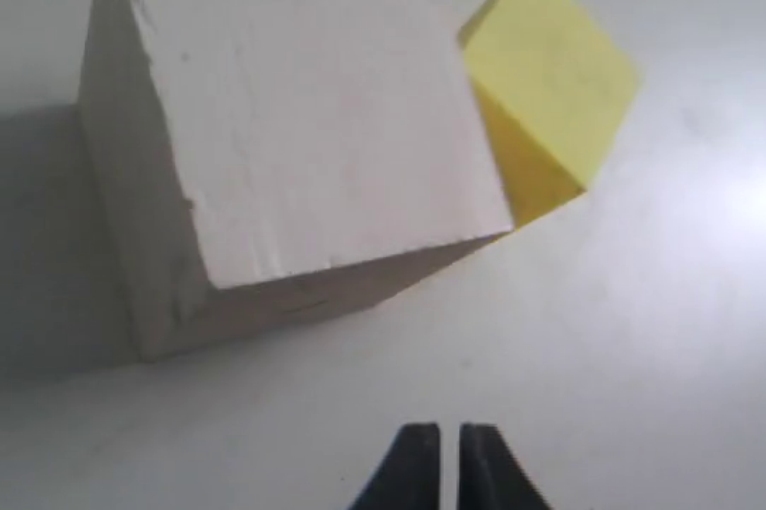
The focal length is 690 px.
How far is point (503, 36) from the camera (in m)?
0.220
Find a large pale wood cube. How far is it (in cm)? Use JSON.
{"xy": [290, 149], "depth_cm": 14.8}
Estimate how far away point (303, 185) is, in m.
0.147
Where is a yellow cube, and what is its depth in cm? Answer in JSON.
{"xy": [554, 82], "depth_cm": 22.6}
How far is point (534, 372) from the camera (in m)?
0.273
